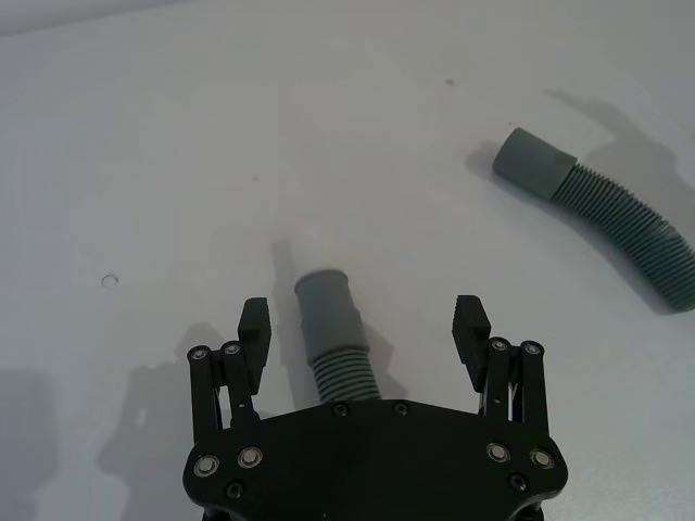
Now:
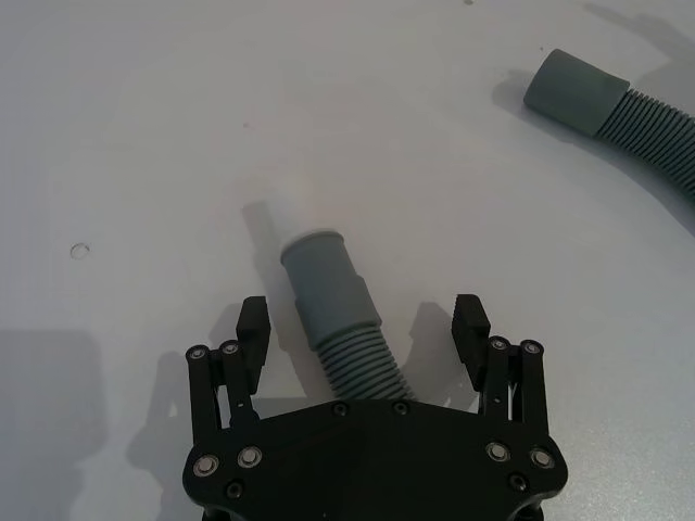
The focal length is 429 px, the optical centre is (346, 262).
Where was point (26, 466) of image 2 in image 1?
[68, 466]
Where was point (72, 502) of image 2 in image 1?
[103, 496]
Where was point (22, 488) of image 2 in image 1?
[64, 484]
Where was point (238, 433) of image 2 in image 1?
on the gripper
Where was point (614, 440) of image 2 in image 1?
hidden
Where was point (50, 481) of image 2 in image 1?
[87, 479]
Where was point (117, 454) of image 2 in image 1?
[141, 459]
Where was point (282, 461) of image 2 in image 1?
on the gripper
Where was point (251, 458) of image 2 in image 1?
on the gripper
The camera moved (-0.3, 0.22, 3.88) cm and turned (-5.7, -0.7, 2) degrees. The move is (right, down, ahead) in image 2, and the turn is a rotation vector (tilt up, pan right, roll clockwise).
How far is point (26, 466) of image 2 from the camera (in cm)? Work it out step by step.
Same point in image 1: (68, 466)
Lens distortion: small
Without the rotation = (68, 466) rotated by (5.7, 0.7, -2) degrees = (93, 423)
Disparity in x = 93 - 26 = 67 px
Pixels from centre = 93 - 346 = -253 px
Depth = (focal length * move right - pixels from centre * move ahead) / disparity = (429 * (-0.3) - (-253) * 3.88) / 67 = (-128.7 - (-981.64)) / 67 = 852.94 / 67 = 12.7 cm
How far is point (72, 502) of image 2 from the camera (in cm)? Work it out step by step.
Same point in image 1: (103, 496)
Lens distortion: small
Without the rotation = (103, 496) rotated by (5.7, 0.7, -2) degrees = (128, 450)
Disparity in x = 128 - 72 = 56 px
Pixels from centre = 128 - 346 = -218 px
Depth = (focal length * move right - pixels from centre * move ahead) / disparity = (429 * (-0.3) - (-218) * 3.88) / 56 = (-128.7 - (-845.84)) / 56 = 717.14 / 56 = 12.8 cm
